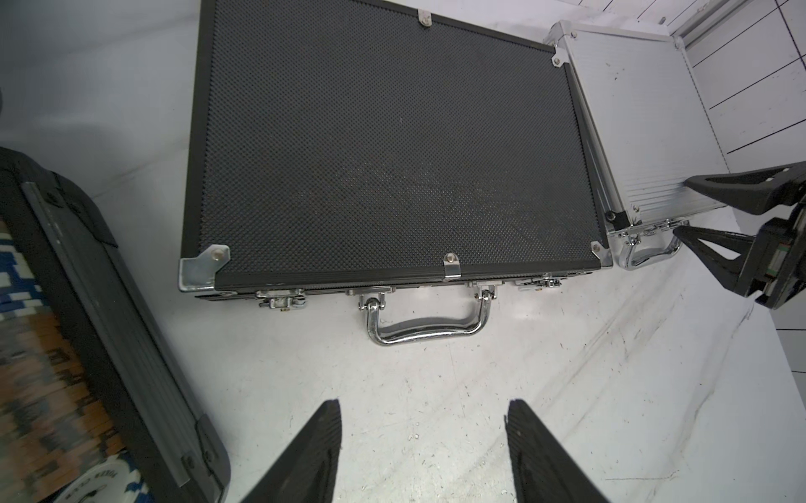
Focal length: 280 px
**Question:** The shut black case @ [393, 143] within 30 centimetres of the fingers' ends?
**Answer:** yep

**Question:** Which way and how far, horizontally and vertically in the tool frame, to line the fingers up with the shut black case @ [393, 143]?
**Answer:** left 1.1 centimetres, then up 6.3 centimetres

